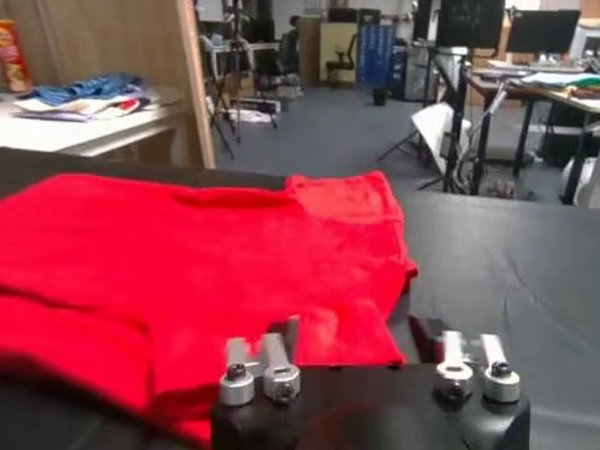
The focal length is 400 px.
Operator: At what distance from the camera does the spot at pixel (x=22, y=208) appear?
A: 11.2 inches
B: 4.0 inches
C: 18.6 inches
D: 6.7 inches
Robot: C
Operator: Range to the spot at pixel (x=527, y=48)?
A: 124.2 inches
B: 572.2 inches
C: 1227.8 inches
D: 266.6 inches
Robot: A
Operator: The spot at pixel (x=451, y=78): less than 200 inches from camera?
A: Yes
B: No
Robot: A
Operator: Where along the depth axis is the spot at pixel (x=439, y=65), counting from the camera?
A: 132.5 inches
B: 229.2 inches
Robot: A
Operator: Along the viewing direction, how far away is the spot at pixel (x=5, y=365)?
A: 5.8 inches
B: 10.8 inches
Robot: B
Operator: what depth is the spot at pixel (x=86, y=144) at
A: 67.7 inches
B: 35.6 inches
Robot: B
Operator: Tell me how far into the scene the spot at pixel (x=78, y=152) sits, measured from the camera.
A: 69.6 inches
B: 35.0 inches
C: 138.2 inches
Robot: B
